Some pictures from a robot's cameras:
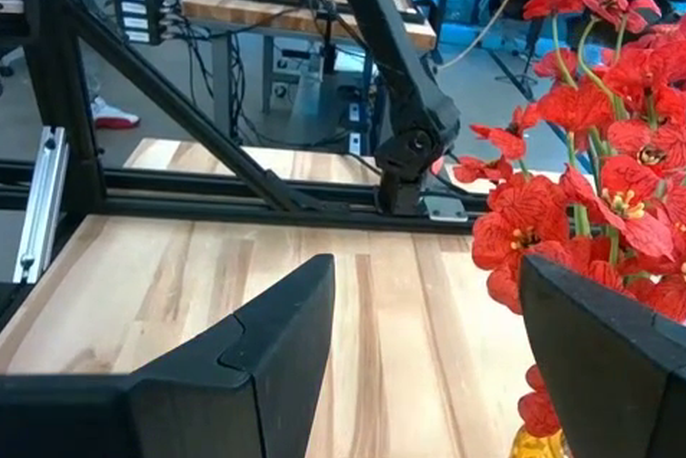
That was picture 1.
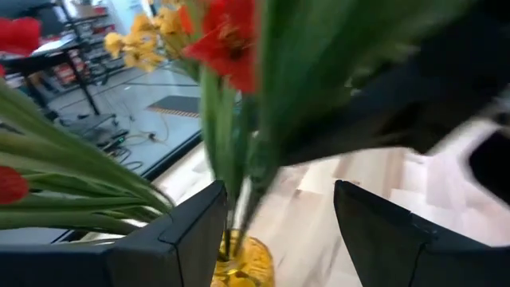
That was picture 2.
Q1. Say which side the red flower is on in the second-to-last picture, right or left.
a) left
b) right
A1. b) right

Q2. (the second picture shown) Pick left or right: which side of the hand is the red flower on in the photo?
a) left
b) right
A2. a) left

